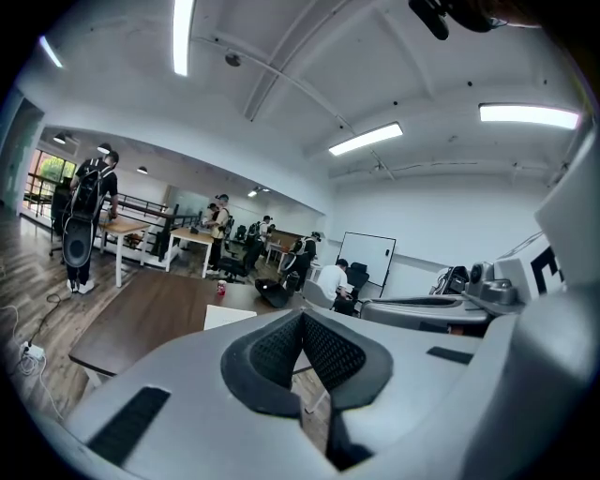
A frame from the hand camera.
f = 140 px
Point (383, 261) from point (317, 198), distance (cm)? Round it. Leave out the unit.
223
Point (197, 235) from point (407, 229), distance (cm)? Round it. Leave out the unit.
413
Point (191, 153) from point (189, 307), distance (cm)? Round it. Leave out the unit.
276
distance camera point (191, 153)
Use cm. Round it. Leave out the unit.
195
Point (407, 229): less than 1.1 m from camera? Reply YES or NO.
NO
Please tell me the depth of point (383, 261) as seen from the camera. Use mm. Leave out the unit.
2375
